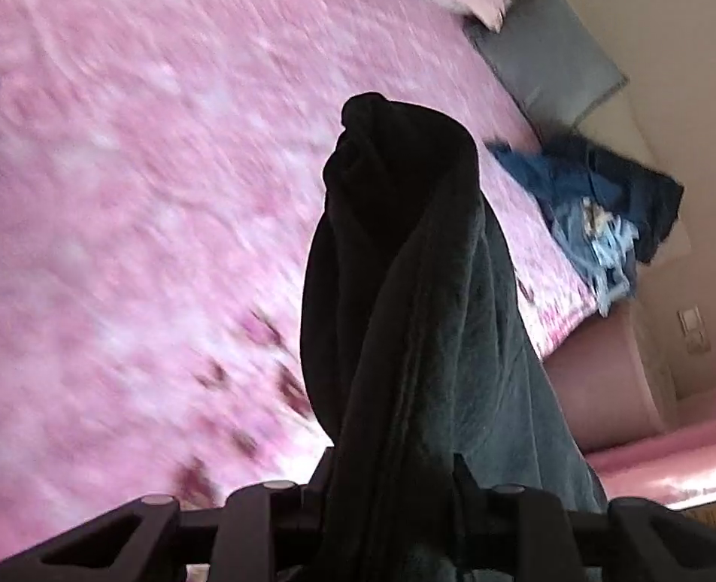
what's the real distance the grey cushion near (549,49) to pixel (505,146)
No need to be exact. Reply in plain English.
Looks like 0.4 m.

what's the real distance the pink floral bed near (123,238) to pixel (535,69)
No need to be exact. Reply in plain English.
Looks like 1.3 m.

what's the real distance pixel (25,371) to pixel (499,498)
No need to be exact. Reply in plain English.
Looks like 0.3 m.

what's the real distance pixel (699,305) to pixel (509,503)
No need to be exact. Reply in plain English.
Looks like 1.9 m.

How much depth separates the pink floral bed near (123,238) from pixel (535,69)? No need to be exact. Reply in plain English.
Roughly 1.0 m farther from the camera.

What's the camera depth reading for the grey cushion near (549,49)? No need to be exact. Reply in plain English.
1.4 m or so.

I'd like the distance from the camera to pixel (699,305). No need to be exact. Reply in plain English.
Around 1.6 m.

